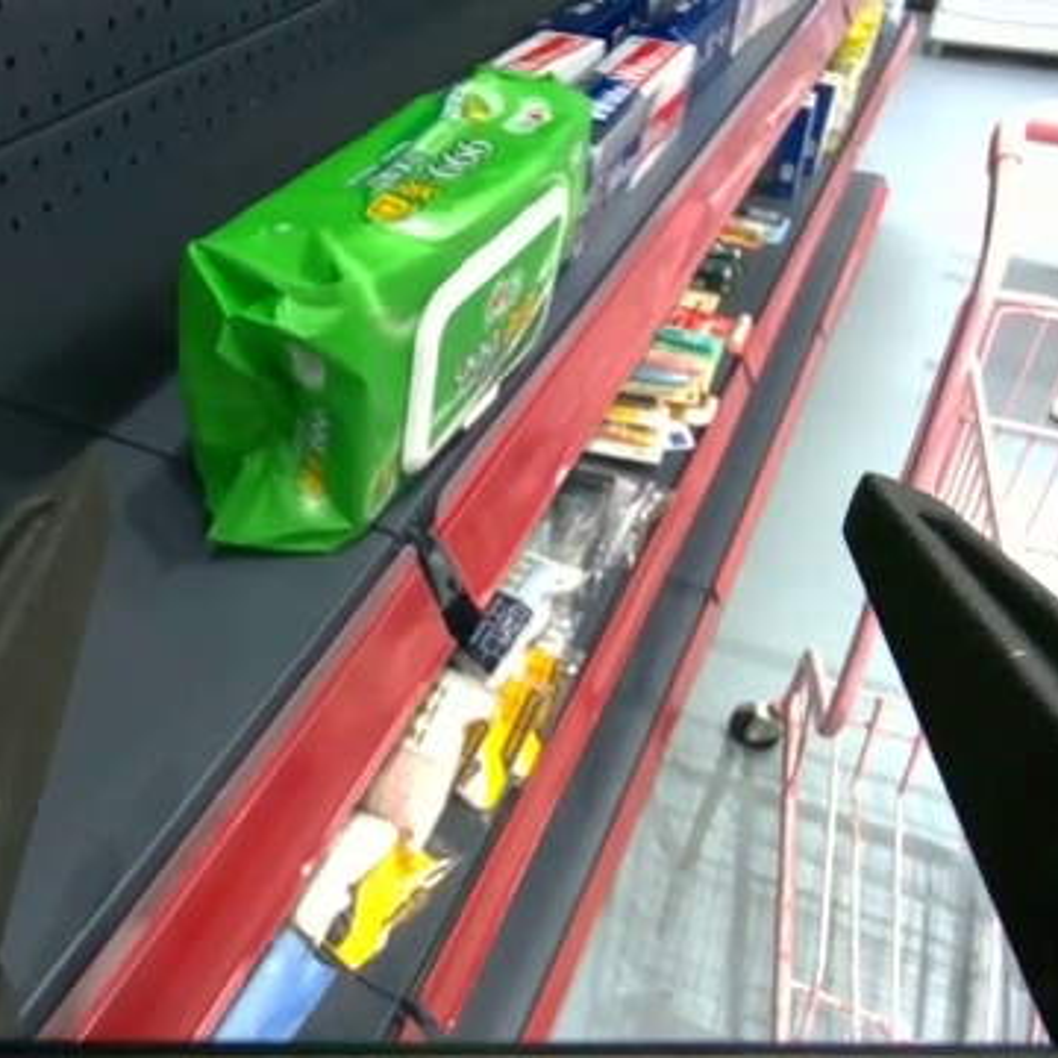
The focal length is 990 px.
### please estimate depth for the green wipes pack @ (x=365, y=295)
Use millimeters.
About 277 mm.

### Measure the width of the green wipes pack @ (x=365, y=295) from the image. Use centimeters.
About 10.0 cm.

